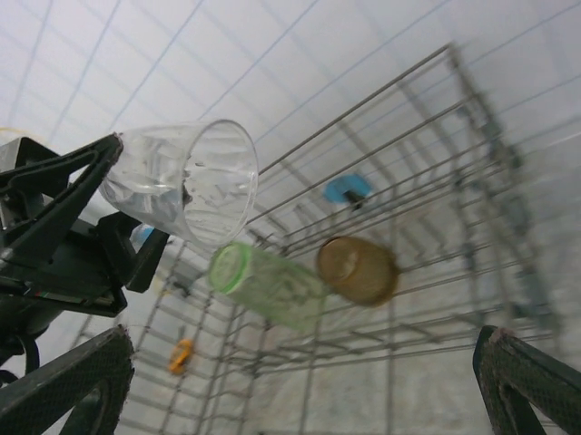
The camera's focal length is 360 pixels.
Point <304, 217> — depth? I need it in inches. 27.0 in
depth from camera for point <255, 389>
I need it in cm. 51.7 cm
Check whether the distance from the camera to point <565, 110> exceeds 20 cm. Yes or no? yes
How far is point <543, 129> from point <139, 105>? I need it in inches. 22.7 in
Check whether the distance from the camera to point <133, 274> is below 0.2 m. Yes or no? no
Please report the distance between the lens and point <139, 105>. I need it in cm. 56.8 cm
